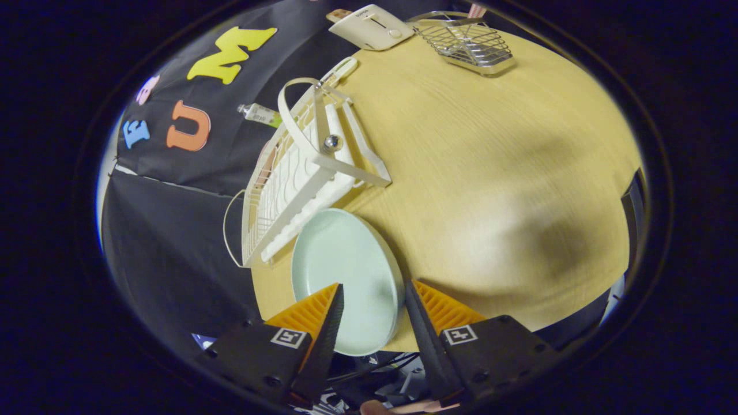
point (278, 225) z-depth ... 22 centimeters
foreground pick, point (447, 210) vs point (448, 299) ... point (448, 299)
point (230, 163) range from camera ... 74 centimeters
